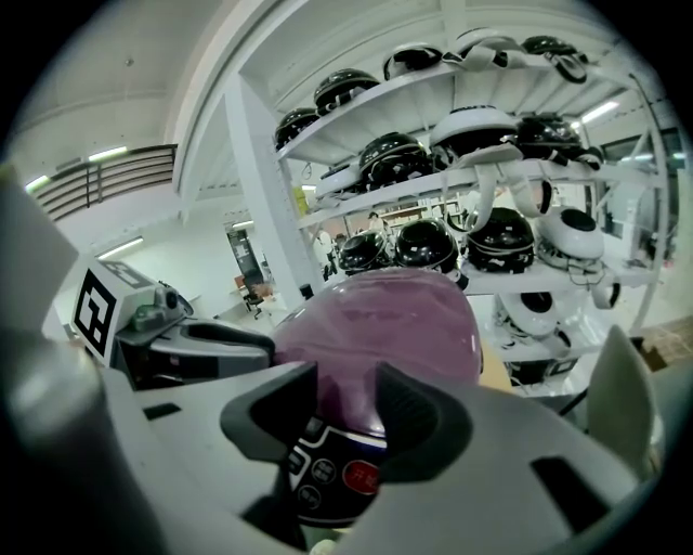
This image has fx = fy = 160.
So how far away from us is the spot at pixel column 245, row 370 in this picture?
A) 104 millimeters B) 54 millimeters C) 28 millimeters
A)
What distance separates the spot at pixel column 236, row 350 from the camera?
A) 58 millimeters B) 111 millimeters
B)
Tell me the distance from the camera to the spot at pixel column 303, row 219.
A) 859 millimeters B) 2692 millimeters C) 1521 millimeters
A)
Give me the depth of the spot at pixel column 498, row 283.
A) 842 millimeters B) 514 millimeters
B)
